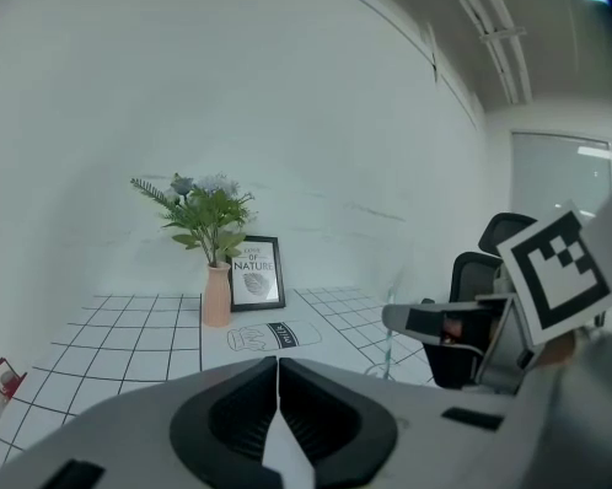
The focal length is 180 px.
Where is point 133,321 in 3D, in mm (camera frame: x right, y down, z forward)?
(-366, 158, 273)

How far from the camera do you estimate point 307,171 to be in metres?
0.583

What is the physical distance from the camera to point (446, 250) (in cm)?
128.2

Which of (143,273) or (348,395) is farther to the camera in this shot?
(143,273)

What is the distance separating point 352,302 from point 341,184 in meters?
0.410

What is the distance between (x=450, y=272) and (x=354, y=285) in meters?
1.234

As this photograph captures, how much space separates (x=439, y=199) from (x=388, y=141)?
594mm

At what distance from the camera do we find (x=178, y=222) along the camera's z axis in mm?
299

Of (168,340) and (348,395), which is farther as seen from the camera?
(168,340)

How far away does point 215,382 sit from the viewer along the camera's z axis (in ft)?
0.205

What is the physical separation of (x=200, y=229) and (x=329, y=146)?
503mm

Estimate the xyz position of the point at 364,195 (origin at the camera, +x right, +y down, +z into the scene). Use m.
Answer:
(0.230, -0.191, 0.725)

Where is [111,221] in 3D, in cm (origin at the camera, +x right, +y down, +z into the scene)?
(-48.3, -7.4, 32.0)

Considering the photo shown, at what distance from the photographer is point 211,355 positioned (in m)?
0.259

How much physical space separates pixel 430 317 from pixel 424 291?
132.2 cm

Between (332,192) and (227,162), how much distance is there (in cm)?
35.3

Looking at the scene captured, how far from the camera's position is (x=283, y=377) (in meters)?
0.088

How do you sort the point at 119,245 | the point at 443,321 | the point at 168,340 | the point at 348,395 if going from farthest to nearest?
the point at 119,245 → the point at 168,340 → the point at 443,321 → the point at 348,395

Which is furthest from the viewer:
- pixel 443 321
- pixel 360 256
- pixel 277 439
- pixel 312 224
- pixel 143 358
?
pixel 360 256

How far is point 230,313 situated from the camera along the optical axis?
363 millimetres

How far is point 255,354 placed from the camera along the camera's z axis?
289 mm

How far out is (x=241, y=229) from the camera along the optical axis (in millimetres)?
504

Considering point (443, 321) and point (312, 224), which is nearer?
point (443, 321)
